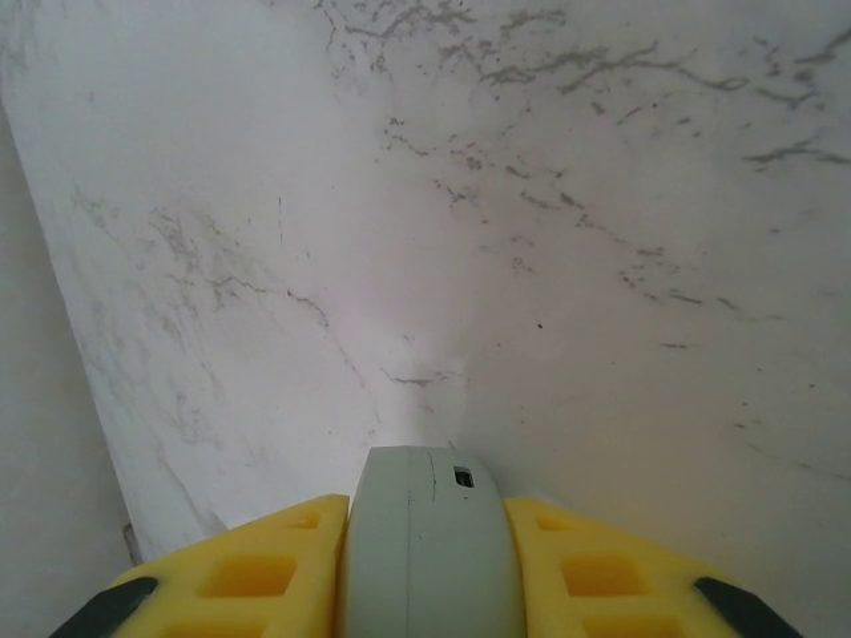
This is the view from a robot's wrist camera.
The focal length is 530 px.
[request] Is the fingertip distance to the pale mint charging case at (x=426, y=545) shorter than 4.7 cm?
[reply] Yep
